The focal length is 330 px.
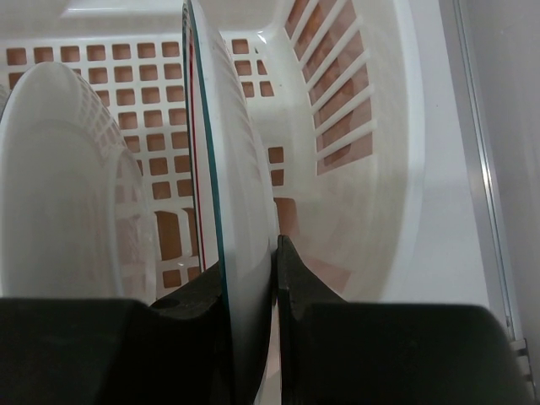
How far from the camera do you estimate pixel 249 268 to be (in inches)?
3.69

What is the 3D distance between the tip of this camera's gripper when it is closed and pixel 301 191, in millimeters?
157

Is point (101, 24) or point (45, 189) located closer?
point (45, 189)

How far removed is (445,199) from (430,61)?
0.15 meters

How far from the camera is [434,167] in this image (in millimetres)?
355

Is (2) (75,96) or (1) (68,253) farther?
(2) (75,96)

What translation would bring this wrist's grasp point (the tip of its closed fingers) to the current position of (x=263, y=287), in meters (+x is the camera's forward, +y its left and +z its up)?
(-0.047, -0.002, -0.008)

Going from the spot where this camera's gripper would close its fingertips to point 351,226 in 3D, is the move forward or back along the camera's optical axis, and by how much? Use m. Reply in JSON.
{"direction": "forward", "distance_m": 0.068}

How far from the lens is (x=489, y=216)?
1.258ft

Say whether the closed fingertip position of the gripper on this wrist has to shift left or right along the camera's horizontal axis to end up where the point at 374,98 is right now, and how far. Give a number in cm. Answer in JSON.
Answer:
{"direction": "right", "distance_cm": 6.5}

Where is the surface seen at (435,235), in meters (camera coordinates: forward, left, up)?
(0.350, -0.168, -0.038)

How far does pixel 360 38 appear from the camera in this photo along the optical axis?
0.679 ft

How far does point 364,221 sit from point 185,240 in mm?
165

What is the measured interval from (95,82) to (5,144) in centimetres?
22.1

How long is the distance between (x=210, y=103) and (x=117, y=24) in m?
0.27

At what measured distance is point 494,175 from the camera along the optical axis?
0.39 metres

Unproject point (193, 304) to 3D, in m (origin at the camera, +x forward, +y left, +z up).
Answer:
(0.073, 0.018, -0.023)

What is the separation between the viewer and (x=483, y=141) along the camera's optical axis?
388 mm

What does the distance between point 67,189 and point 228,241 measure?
0.270 ft

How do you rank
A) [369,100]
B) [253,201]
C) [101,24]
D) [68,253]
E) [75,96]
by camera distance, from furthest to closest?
[101,24]
[369,100]
[75,96]
[68,253]
[253,201]

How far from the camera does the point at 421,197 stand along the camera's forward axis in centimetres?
17.1

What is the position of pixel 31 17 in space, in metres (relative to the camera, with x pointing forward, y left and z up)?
(0.268, 0.201, 0.149)

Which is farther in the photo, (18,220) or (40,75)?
(40,75)

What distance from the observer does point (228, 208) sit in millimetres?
88

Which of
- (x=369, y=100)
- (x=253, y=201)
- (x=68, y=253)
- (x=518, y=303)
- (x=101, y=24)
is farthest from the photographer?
(x=518, y=303)

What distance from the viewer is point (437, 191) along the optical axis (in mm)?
354

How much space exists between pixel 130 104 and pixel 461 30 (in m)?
0.38
